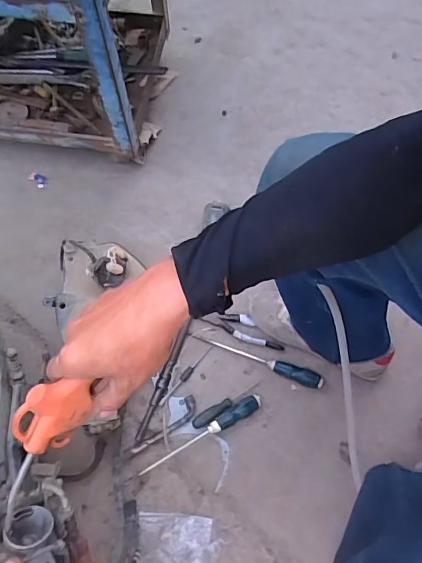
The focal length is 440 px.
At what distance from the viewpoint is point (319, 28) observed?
1191 millimetres

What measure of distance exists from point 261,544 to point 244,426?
7.17 inches

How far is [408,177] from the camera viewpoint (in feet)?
1.107

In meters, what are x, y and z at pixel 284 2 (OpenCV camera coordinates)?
(0.203, -0.771, 1.226)

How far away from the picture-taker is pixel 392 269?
1.420 ft

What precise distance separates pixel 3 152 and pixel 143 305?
2.666 feet

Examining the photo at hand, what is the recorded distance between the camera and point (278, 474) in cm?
74.7

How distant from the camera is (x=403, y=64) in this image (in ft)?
3.700

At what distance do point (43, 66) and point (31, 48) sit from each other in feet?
0.254

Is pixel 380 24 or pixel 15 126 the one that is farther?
pixel 380 24

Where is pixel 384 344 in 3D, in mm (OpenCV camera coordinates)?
(273, 99, 699)

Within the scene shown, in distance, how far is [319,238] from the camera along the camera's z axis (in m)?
0.350

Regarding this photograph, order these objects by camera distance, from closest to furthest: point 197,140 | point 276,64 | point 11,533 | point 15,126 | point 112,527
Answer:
point 11,533
point 112,527
point 15,126
point 197,140
point 276,64

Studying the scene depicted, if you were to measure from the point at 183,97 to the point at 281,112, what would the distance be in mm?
236

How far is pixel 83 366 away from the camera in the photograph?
35.1cm

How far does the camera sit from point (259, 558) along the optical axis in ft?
2.313

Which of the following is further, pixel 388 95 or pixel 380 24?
pixel 380 24

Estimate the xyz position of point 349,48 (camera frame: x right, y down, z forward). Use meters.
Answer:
(0.367, -0.619, 1.180)

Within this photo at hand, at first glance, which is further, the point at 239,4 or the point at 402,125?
the point at 239,4

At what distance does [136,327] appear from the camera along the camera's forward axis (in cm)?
34.1

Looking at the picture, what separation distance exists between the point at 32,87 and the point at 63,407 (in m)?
0.810

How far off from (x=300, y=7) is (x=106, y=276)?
96.2 centimetres

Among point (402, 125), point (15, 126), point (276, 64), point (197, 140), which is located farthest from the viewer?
point (276, 64)
